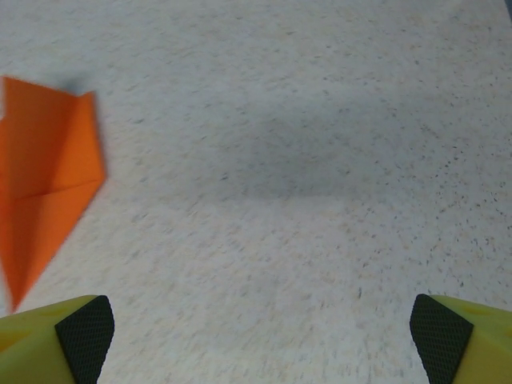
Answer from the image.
> Given the gripper's current pointing direction, how far ahead of the fingertips is the orange paper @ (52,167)?
~19.6 centimetres.
> Q: lateral offset of the orange paper from the end effector's fingertips.
Left: 18.9 centimetres.
